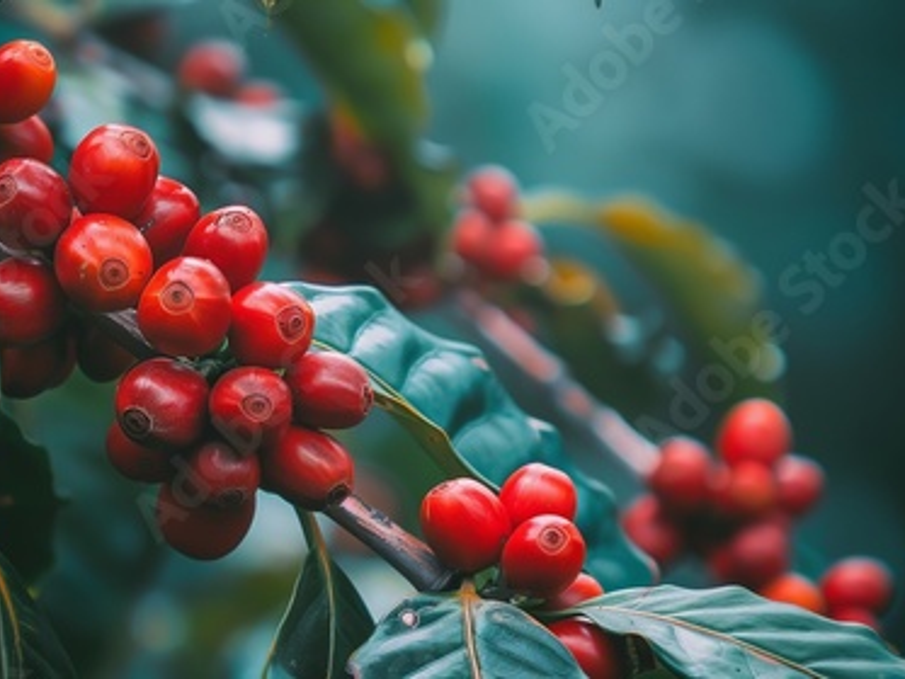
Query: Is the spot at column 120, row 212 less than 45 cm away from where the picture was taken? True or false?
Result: true
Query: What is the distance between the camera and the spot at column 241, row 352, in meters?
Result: approx. 0.323 m
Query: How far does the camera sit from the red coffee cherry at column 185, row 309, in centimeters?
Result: approx. 31.2 cm
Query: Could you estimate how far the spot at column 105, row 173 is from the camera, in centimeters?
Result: approx. 32.5 cm
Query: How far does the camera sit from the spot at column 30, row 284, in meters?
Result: approx. 0.322 m
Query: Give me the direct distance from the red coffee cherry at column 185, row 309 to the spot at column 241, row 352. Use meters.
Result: approx. 0.015 m
